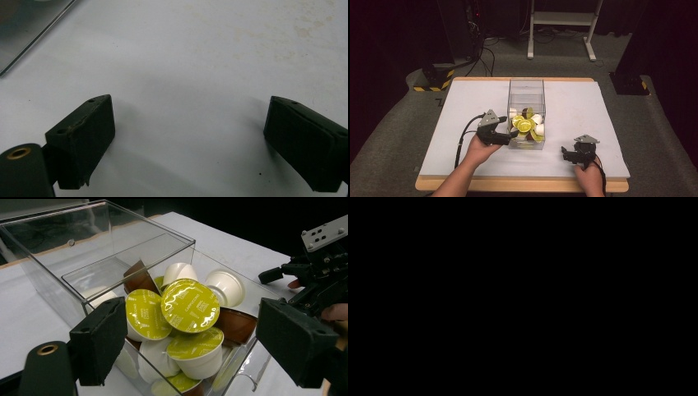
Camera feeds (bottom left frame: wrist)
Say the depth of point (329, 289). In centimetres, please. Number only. 27.3
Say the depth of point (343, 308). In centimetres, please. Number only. 29.4
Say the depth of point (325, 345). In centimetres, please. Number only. 6.4
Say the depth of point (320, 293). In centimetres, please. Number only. 27.2
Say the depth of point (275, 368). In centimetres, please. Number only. 28.6
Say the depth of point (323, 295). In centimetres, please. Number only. 27.4
